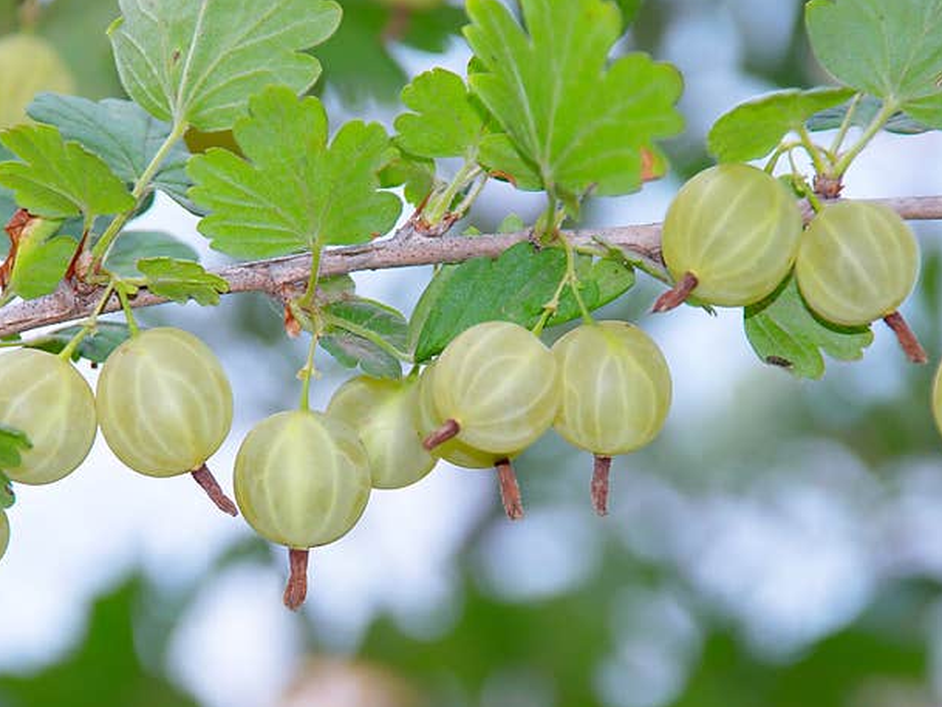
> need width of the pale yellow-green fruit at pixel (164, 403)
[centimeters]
It measures about 1.6 centimeters.
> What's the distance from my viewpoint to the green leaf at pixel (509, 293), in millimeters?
About 274 millimeters.
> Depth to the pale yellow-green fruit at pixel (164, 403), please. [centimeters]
26.5 centimeters.
